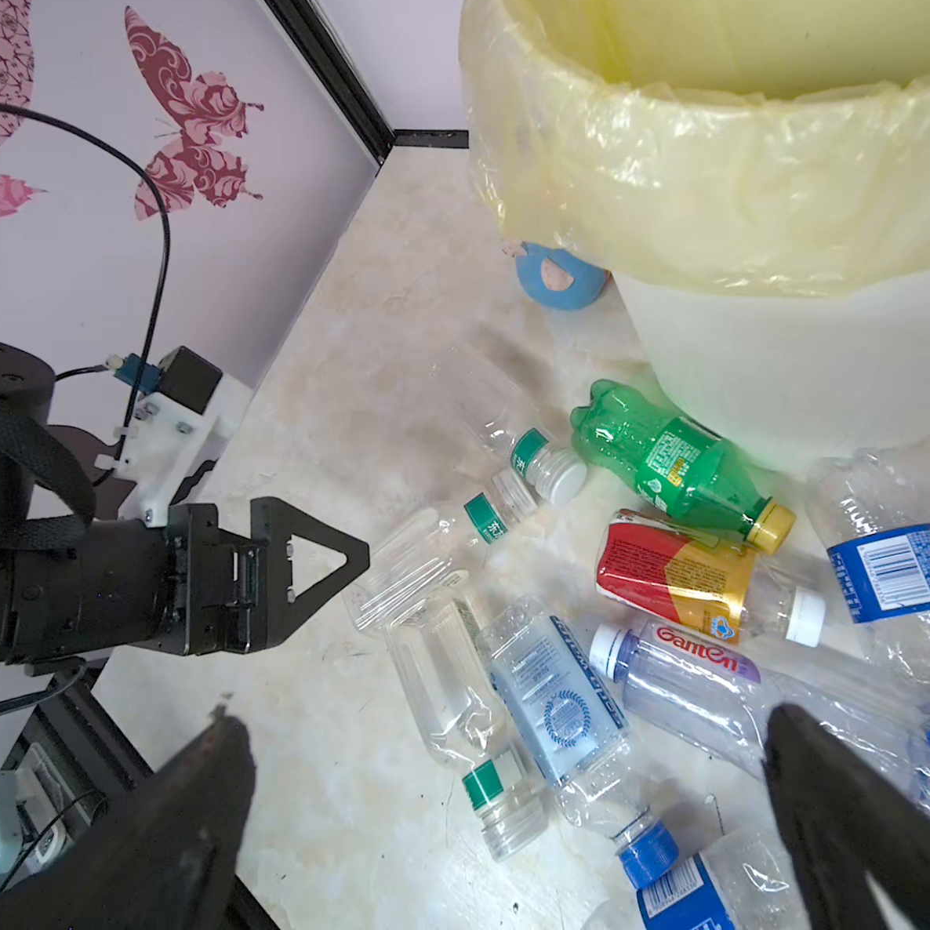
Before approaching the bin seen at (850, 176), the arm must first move 86 mm to the right and 83 mm up.
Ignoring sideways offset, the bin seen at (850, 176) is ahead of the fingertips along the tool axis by 79 mm.
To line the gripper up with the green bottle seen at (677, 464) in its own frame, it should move 116 mm to the right and 84 mm down.
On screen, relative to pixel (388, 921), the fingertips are higher.
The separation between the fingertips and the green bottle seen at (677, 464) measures 278 mm.
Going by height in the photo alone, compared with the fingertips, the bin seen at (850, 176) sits higher.
